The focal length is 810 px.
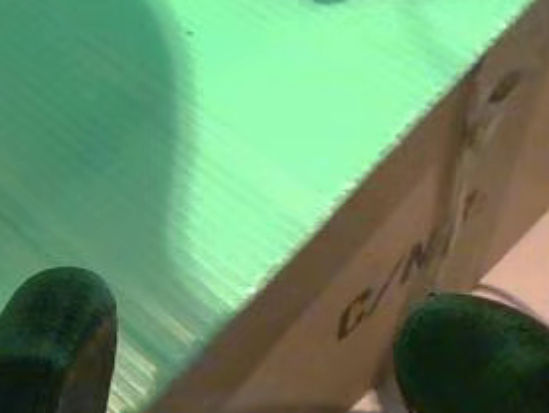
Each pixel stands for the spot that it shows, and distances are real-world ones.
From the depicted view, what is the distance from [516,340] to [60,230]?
110 millimetres

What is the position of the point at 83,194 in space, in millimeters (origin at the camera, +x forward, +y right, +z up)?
(172, -41, 2)

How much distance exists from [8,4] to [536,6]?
13.4cm

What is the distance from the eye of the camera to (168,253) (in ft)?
0.541

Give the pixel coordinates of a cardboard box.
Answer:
(461,196)

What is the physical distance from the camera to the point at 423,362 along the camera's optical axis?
0.099m

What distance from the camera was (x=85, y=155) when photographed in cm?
17.7

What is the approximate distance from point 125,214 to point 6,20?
0.064 meters

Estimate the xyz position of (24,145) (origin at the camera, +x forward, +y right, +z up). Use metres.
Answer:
(0.178, -0.056, 0.014)

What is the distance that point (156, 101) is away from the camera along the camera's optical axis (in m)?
0.184

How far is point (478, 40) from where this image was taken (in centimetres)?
19.8

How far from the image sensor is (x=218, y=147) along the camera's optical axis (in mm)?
178

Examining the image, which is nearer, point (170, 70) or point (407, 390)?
point (407, 390)

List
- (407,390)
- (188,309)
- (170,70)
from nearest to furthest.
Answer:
(407,390)
(188,309)
(170,70)

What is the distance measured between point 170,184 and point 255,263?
26 millimetres

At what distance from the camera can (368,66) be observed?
0.190 metres

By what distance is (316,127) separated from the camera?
0.181 metres
